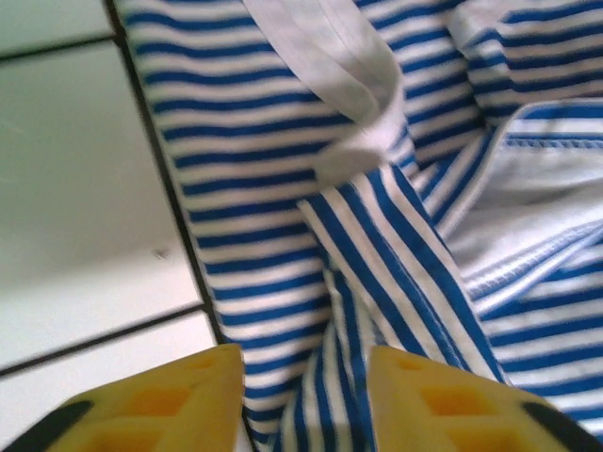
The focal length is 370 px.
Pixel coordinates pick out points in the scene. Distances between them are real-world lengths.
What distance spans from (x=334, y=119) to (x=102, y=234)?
95mm

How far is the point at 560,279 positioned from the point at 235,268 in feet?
0.429

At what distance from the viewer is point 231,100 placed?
13.6 centimetres

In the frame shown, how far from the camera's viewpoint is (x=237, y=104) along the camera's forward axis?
0.137 metres

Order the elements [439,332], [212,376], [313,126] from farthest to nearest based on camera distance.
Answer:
[313,126] > [439,332] > [212,376]

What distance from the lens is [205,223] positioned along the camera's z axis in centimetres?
13.6

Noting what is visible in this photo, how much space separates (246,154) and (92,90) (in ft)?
0.185

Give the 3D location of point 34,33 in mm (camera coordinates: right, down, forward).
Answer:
(-88, -65, 122)

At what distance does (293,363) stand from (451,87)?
0.128 meters

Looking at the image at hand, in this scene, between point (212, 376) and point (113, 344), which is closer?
point (212, 376)

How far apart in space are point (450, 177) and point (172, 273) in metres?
0.109

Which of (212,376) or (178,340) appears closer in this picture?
(212,376)

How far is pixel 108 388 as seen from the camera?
0.069 metres

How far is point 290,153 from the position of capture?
14.1 cm

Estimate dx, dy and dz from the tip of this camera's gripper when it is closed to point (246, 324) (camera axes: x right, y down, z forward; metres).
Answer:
(-0.021, 0.002, 0.045)

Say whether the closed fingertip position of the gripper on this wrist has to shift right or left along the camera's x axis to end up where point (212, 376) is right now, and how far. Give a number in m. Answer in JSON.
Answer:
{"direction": "left", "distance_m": 0.019}

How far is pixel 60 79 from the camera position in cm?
12.5

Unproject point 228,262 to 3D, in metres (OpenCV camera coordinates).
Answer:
(-0.026, 0.013, 0.137)

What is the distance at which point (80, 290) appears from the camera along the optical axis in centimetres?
13.0

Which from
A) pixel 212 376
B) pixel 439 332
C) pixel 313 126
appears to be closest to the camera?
pixel 212 376

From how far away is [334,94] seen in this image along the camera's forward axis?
14.3 cm

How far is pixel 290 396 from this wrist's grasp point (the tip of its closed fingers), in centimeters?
5.8

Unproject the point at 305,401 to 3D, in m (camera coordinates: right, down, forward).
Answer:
(0.002, 0.063, 0.136)

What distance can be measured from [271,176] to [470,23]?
0.343 feet

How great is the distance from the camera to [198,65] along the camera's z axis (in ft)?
0.436

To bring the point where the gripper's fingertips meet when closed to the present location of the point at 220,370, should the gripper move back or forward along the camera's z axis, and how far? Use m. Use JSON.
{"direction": "back", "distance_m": 0.018}
